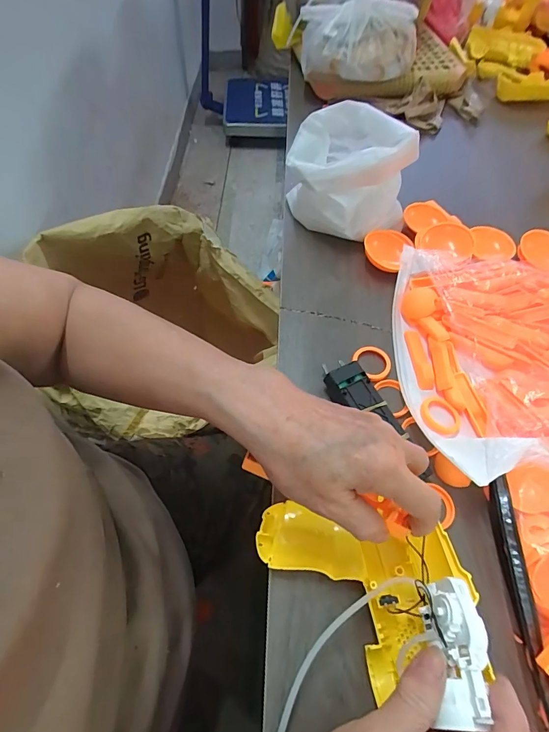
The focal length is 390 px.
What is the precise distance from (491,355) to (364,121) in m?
0.278

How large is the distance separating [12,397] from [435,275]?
37.9 cm

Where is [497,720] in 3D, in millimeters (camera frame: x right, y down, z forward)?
(110, 174, 192)

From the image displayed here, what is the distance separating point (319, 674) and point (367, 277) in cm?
34.4

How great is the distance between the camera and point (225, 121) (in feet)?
5.515

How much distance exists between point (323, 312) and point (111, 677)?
32.1cm

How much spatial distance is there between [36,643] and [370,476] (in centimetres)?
16.2

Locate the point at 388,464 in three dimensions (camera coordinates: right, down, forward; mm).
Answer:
(60, 52, 205)

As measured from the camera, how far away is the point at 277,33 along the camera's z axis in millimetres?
640

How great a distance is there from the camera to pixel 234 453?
50.4cm

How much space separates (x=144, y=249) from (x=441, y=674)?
68.3 centimetres

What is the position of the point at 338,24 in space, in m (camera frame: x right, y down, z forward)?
(0.089, -0.477, 0.545)

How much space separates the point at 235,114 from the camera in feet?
5.529

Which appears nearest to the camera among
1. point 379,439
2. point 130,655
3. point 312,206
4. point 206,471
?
point 379,439

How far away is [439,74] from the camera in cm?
60.1

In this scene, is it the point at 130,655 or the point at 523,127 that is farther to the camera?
the point at 523,127

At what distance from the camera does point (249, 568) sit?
485mm

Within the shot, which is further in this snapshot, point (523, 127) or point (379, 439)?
point (523, 127)

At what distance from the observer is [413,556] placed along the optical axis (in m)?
0.266

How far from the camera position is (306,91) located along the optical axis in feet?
1.987

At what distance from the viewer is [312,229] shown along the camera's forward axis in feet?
1.484

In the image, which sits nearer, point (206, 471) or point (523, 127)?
point (206, 471)

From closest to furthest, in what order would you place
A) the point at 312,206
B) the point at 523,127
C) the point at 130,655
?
the point at 130,655 < the point at 312,206 < the point at 523,127
